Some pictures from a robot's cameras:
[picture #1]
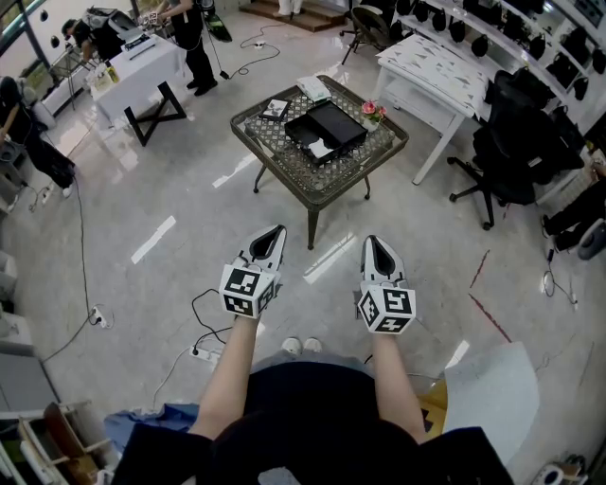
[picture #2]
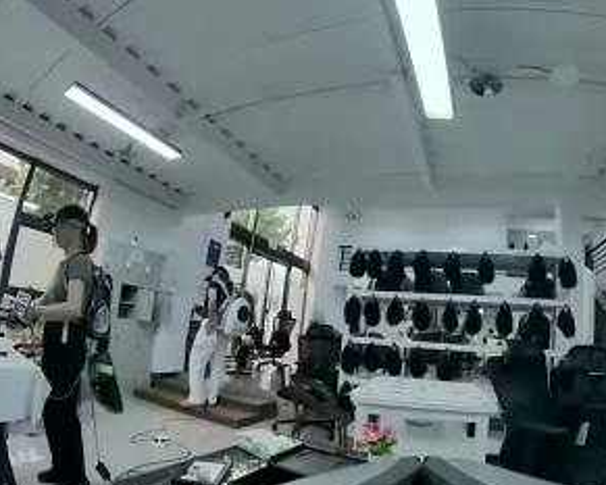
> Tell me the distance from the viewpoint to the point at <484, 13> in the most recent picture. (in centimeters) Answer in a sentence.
By my estimate, the point at <484, 13> in the most recent picture is 150 cm from the camera.
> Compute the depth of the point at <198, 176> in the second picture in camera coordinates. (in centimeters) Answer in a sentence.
The camera depth at the point at <198, 176> in the second picture is 456 cm.
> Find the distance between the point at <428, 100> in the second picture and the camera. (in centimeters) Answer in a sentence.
Seen from the camera, the point at <428, 100> in the second picture lies at a depth of 189 cm.
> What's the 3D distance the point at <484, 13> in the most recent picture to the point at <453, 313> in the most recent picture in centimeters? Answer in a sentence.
The point at <484, 13> in the most recent picture and the point at <453, 313> in the most recent picture sit about 215 cm from each other.
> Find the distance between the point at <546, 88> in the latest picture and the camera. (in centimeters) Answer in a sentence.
In camera coordinates, the point at <546, 88> in the latest picture has a depth of 177 cm.
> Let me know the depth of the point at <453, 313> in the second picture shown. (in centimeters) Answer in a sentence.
The distance from the camera to the point at <453, 313> in the second picture shown is 229 cm.
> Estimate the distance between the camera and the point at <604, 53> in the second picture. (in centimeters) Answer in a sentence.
Seen from the camera, the point at <604, 53> in the second picture lies at a depth of 129 cm.
